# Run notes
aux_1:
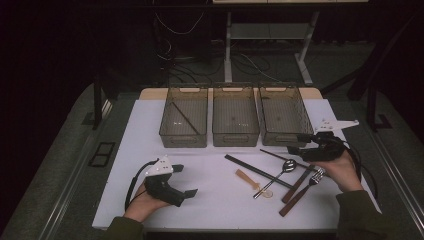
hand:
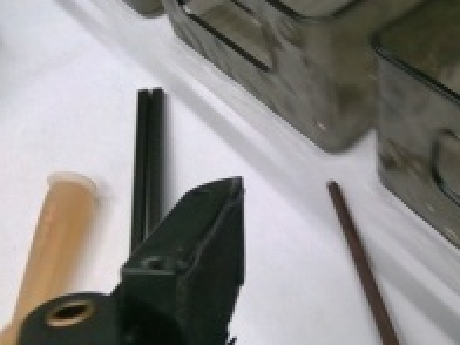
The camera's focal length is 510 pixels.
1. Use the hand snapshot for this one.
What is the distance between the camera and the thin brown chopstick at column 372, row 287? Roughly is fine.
The thin brown chopstick at column 372, row 287 sits about 19 centimeters away.
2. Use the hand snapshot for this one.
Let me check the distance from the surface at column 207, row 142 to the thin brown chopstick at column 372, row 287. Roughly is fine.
Best guess: 11 centimeters.
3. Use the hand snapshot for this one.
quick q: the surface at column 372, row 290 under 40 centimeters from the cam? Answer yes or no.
Yes.
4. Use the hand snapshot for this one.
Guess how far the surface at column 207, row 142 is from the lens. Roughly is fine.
Approximately 26 centimeters.
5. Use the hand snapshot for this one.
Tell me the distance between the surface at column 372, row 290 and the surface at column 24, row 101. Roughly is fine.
roughly 23 centimeters
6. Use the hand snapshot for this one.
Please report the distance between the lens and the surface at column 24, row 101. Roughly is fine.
32 centimeters, roughly.
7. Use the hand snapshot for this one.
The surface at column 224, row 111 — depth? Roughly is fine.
The surface at column 224, row 111 sits about 27 centimeters away.
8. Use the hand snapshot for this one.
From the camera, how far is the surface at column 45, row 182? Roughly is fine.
27 centimeters or so.
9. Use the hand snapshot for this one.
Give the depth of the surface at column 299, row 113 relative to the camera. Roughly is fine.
24 centimeters, roughly.
